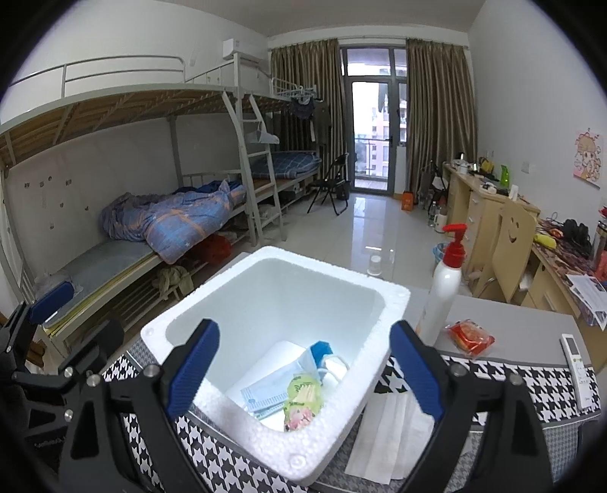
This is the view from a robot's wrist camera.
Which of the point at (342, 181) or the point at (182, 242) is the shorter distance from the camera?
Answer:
The point at (182, 242) is closer.
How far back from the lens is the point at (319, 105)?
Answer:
Looks like 2.85 meters.
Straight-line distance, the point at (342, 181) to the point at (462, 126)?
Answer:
It comes to 2.10 meters.
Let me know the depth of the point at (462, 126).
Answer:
The point at (462, 126) sits about 2.39 meters away.
